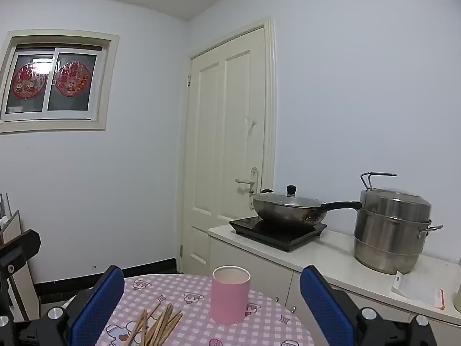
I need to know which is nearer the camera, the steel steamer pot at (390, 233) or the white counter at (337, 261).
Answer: the steel steamer pot
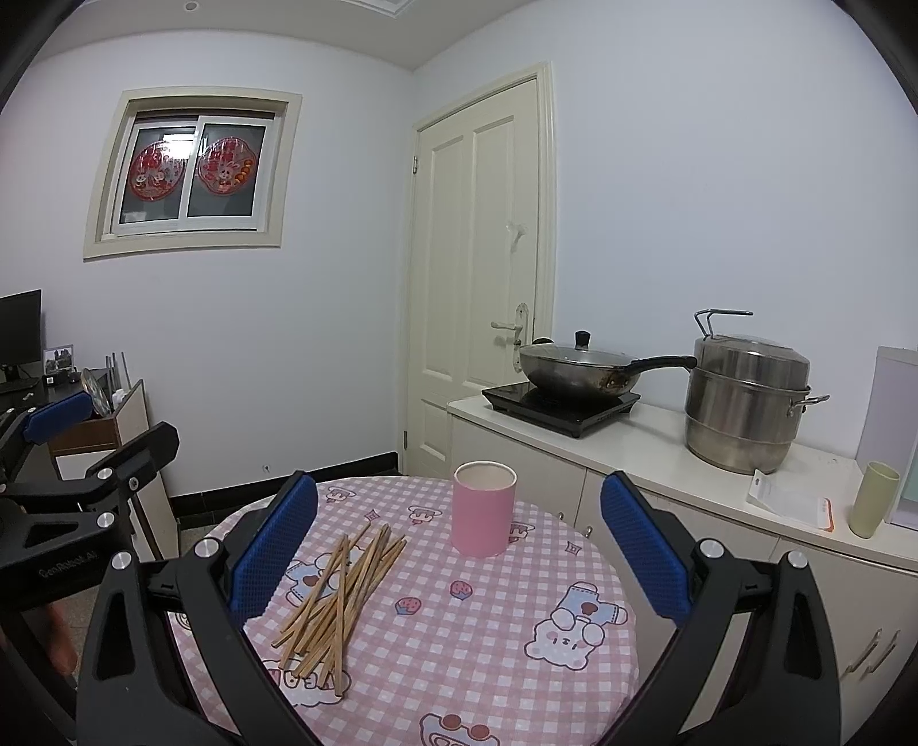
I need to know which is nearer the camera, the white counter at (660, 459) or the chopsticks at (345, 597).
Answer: the chopsticks
